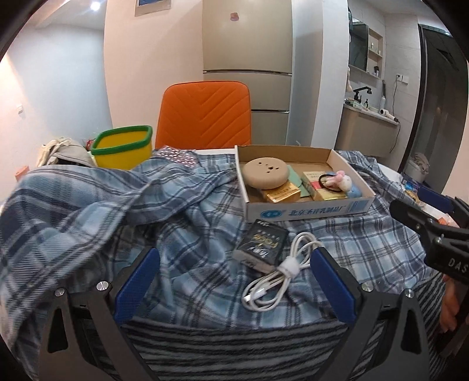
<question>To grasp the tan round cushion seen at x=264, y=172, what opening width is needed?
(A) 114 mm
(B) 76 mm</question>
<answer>(B) 76 mm</answer>
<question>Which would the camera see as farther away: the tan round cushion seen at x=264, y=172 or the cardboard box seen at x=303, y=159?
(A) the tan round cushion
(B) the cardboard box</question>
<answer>(B) the cardboard box</answer>
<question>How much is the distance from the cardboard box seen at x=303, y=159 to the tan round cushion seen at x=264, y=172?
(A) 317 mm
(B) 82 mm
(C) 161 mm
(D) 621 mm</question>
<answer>(C) 161 mm</answer>
